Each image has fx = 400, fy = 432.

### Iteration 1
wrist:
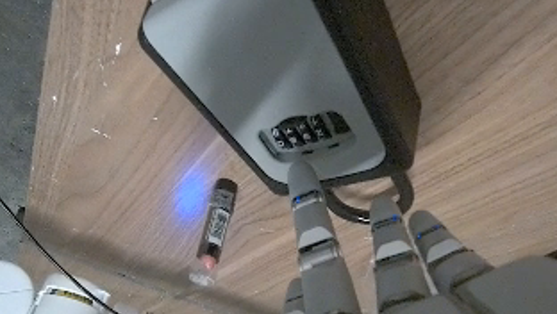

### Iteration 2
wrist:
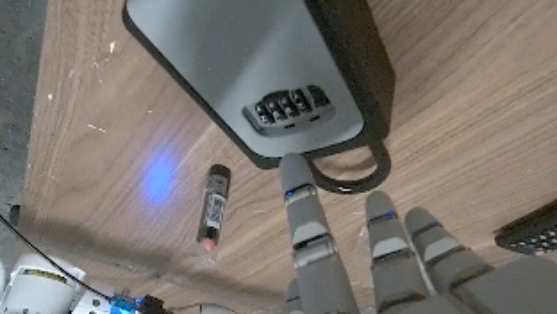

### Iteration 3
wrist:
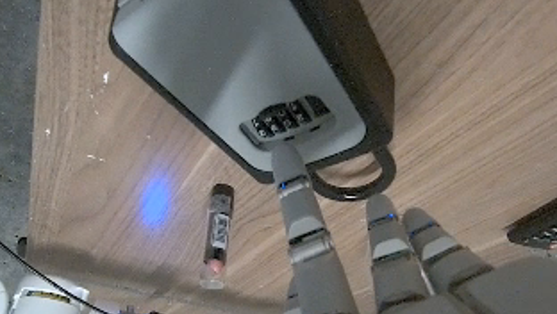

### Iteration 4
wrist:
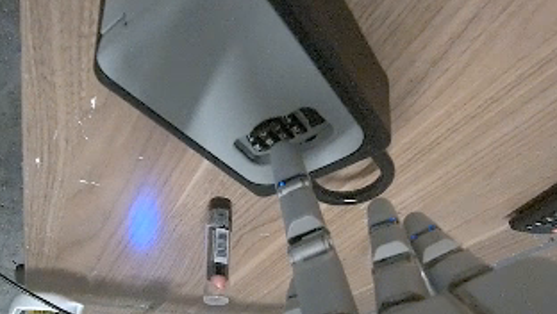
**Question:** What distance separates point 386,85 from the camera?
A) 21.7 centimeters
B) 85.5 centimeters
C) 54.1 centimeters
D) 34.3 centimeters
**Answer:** A)

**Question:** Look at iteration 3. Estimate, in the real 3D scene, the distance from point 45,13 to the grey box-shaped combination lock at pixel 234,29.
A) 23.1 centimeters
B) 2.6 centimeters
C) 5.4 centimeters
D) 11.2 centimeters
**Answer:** D)

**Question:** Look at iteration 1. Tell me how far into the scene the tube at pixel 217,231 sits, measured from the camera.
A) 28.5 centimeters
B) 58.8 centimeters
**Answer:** A)

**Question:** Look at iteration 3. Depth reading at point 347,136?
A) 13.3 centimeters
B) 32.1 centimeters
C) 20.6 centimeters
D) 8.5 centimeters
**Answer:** C)

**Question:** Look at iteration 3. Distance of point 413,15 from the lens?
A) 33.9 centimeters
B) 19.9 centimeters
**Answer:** B)

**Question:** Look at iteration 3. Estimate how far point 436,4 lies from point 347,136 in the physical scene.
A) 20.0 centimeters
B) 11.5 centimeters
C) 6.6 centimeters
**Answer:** C)

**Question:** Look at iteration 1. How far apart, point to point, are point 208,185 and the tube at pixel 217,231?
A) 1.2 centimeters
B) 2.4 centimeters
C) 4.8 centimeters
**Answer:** C)

